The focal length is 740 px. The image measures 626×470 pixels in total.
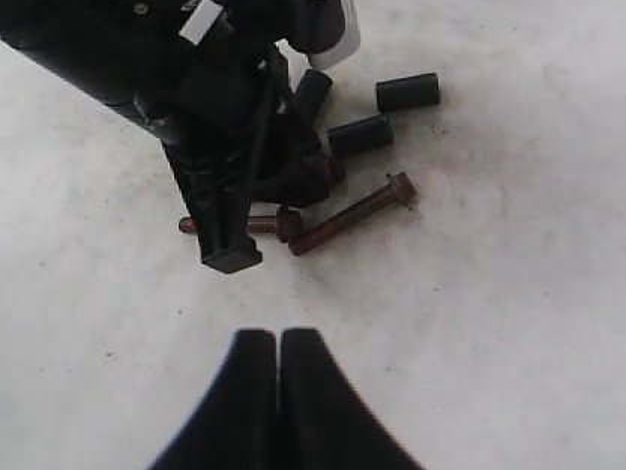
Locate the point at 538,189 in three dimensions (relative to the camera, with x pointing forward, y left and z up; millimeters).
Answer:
(379, -114, 23)

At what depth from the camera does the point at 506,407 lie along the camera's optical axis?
0.352 m

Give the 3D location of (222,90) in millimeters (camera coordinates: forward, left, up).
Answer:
(307, 38, 61)

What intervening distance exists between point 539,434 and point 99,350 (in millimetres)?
237

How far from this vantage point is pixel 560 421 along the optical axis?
34.4 centimetres

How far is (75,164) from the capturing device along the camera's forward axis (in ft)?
1.539

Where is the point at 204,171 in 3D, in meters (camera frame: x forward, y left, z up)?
(0.326, 0.049, 0.028)

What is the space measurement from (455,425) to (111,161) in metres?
0.260

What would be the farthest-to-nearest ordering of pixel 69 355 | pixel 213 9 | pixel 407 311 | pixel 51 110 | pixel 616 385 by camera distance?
pixel 51 110 > pixel 69 355 > pixel 407 311 > pixel 616 385 > pixel 213 9

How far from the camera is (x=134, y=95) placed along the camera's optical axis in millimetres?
288

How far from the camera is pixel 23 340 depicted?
17.24 inches

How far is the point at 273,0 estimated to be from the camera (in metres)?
0.282

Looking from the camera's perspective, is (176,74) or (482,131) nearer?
(176,74)

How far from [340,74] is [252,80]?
0.125 meters

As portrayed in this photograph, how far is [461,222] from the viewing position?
38.5 centimetres

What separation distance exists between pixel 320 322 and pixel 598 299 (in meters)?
0.135

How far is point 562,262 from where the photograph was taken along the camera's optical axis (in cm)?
36.5

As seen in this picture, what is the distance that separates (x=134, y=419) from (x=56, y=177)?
0.168m

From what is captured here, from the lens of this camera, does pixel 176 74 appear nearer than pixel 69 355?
Yes

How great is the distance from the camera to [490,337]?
1.193 ft

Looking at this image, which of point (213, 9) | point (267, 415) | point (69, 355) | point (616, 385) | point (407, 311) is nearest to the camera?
point (267, 415)

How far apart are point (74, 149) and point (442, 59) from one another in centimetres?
24.2
